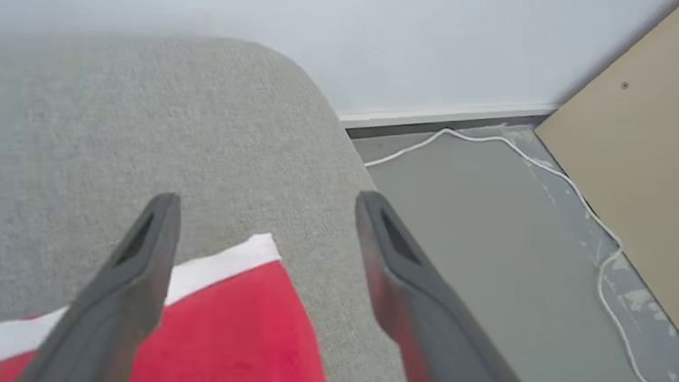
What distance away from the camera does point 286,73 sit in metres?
0.371

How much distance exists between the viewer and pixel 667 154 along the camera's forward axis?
955mm

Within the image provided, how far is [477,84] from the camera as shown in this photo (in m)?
0.846

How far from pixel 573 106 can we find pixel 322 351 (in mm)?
1043

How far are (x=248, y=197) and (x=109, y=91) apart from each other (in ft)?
0.377

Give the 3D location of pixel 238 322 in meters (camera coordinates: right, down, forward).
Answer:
(-0.043, 0.055, 0.187)

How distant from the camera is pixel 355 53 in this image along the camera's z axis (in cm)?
61.8

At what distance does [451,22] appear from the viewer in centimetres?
64.6

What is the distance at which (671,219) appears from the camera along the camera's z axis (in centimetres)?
97.4

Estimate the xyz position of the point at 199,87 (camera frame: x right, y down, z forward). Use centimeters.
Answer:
(-10.2, -7.5, 30.7)

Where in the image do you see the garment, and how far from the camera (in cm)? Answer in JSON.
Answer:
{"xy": [234, 368], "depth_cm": 18.0}

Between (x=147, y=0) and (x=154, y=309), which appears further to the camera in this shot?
(x=147, y=0)

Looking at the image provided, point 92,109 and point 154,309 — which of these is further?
point 92,109

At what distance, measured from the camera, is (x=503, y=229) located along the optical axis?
35.68 inches

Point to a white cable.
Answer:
(599,284)

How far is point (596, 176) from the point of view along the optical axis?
1.076 meters

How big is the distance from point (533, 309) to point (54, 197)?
81.0 centimetres

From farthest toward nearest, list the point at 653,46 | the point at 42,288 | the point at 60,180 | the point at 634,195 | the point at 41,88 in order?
the point at 634,195 > the point at 653,46 > the point at 41,88 > the point at 60,180 > the point at 42,288

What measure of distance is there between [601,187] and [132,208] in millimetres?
1093
